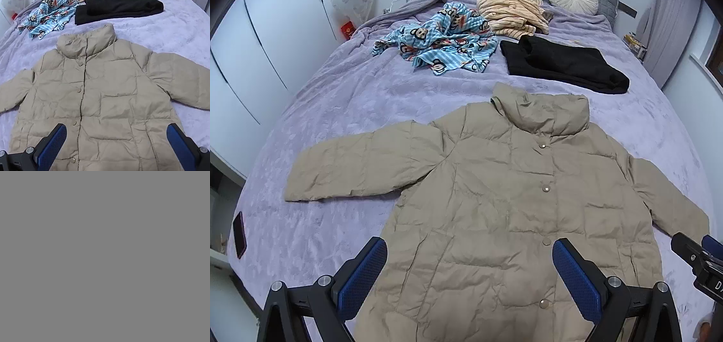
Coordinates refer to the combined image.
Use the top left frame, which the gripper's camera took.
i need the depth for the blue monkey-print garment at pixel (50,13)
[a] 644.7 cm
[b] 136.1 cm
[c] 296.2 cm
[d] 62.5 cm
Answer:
d
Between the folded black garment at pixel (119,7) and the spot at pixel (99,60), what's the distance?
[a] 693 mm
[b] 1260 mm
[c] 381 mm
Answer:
c
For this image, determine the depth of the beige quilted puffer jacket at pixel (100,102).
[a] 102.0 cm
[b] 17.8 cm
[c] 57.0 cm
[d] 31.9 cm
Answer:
d
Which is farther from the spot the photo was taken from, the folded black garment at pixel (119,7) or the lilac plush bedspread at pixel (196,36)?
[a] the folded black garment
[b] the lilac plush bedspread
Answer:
a
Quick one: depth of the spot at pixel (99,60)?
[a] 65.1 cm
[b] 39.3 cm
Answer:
b
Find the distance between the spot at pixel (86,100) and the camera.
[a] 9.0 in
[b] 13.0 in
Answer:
b
